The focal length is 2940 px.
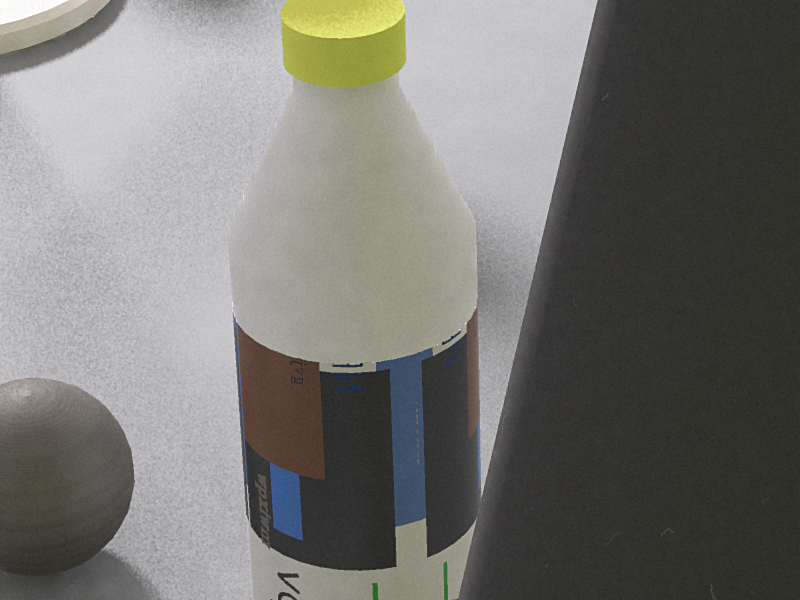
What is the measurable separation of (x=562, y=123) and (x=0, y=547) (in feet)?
1.110

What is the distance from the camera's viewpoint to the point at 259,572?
0.776 m

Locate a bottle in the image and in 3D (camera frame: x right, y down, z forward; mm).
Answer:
(355, 328), at (-11, 7, 718)

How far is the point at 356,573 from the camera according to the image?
75.6 centimetres

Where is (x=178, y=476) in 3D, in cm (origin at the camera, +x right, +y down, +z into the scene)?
(-6.7, 5.4, 89.4)

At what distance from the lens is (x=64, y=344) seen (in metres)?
0.962

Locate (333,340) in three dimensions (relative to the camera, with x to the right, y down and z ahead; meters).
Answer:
(-0.016, 0.010, 0.720)

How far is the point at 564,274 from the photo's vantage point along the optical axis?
358 millimetres

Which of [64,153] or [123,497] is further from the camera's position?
[64,153]

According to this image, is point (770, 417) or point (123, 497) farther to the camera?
point (123, 497)

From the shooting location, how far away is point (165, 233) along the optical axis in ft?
3.355

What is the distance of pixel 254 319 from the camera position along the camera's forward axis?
0.730 m

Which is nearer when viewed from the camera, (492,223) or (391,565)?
(391,565)

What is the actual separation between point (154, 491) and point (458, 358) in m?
0.179

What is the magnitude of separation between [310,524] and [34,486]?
4.07 inches

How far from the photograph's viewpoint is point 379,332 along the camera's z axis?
0.719 metres

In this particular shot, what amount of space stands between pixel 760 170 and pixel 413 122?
39.2 centimetres

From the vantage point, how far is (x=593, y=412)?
0.357 metres
